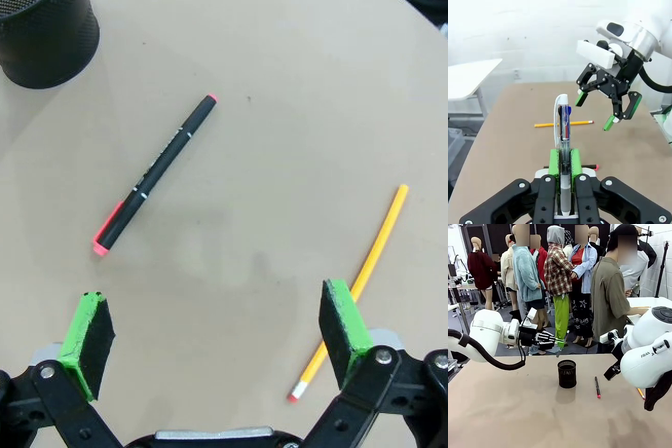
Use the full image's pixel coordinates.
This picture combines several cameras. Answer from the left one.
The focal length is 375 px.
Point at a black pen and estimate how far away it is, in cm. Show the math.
Position in the image: (156, 174)
Endpoints: (95, 252), (210, 95)
Size in the image = √((210 − 95)² + (252 − 95)²) = 195 px
Actual size ≈ 13.0 cm
Distance from the camera = focal length × actual size ÷ size in the image = 375 × 13.0 ÷ 195 = 25.0 cm
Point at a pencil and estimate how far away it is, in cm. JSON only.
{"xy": [372, 251], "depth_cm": 26.0}
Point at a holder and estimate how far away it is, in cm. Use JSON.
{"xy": [25, 16], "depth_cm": 15.8}
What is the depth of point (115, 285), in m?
0.238
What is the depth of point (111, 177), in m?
0.244
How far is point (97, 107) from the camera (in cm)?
24.6
